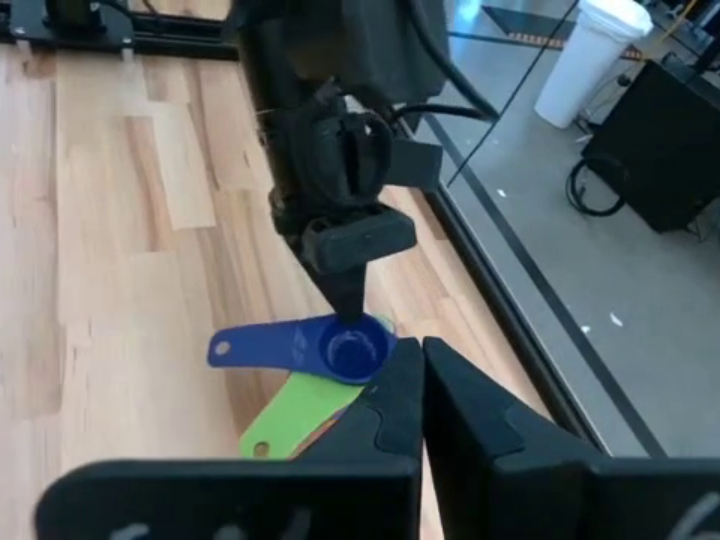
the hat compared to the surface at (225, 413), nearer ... Not found.
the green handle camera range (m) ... 0.321
